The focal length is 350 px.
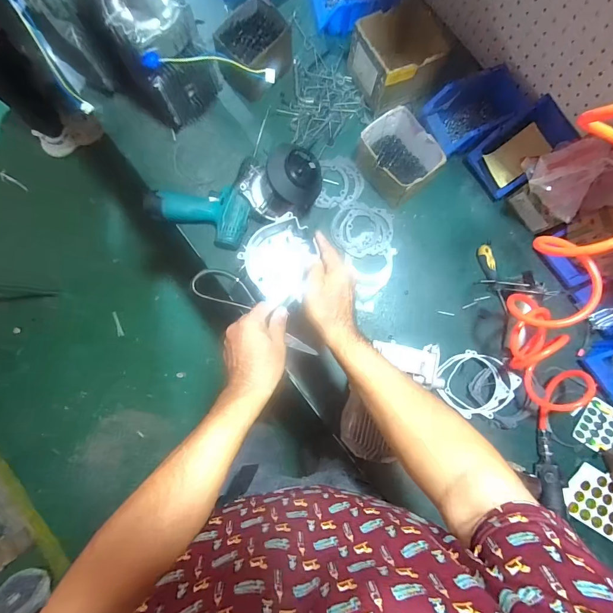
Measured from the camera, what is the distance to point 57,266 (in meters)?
1.561

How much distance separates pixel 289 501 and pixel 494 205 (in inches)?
28.12

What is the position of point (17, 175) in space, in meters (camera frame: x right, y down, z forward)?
(-1.195, -0.542, 1.523)

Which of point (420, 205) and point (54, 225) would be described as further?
point (54, 225)

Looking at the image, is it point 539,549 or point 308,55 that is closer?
point 539,549

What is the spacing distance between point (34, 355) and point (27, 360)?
0.027 metres

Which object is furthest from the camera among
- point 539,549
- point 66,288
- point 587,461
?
point 66,288

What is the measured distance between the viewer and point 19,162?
1504 millimetres

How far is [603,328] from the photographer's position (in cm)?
63.9

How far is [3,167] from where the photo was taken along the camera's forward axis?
1497mm

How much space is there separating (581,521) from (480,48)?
1.013 meters

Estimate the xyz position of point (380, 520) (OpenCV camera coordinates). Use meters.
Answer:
(0.065, 0.187, 0.294)

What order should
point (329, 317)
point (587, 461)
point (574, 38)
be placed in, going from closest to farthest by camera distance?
1. point (329, 317)
2. point (574, 38)
3. point (587, 461)

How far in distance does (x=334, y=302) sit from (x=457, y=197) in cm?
47.5

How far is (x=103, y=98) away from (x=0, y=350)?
115.2 cm

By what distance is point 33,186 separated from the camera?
5.063 feet

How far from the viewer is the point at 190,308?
1.504 m

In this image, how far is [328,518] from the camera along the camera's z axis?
12.66 inches

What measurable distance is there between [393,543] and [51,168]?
6.079ft

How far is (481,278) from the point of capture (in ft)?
2.326

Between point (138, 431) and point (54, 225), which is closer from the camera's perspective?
point (138, 431)

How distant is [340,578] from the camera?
237 mm

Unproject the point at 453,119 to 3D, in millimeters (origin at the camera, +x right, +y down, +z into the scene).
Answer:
(321, -406, 742)
